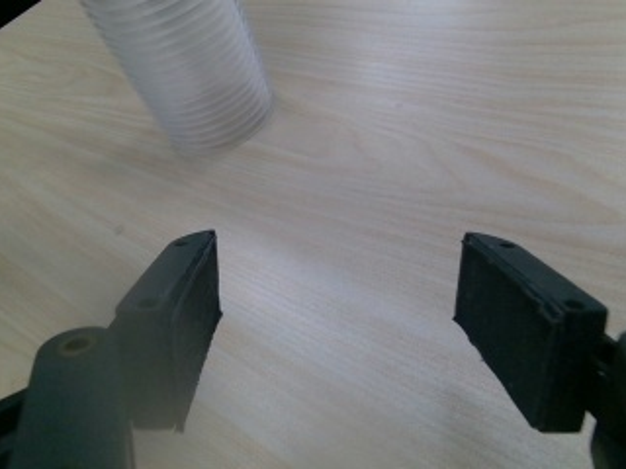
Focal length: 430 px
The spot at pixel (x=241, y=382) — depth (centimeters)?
15.5 centimeters

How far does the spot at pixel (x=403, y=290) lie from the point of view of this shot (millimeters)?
162 millimeters

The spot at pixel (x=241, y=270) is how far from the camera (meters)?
0.185 meters

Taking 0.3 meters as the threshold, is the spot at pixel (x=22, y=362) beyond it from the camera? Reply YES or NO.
NO

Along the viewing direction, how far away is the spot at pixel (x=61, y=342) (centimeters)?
6.5 centimeters

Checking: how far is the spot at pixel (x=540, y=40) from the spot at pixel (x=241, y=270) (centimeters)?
20.0 centimeters

